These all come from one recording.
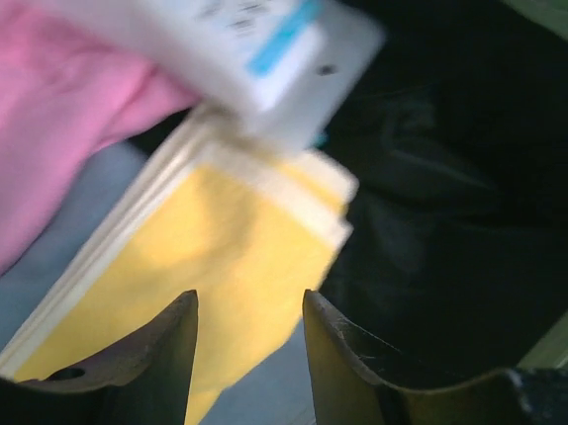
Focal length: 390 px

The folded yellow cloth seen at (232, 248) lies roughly 6.5cm from the fingertips.
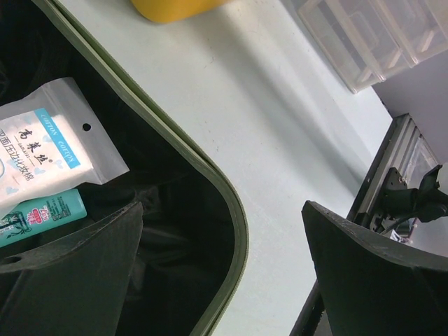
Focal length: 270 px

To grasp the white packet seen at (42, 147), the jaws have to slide left.
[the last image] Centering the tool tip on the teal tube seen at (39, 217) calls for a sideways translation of 18.0cm to the left.
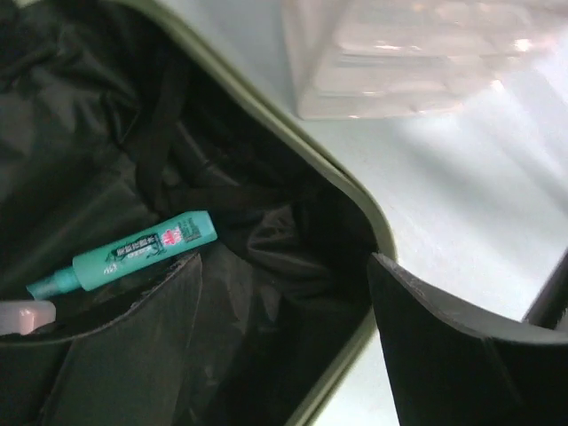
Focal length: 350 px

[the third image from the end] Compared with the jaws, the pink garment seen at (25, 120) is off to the left.
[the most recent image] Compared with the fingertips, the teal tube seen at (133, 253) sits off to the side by 14.0cm to the left.
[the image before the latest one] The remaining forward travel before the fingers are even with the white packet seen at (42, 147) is 9.1cm.
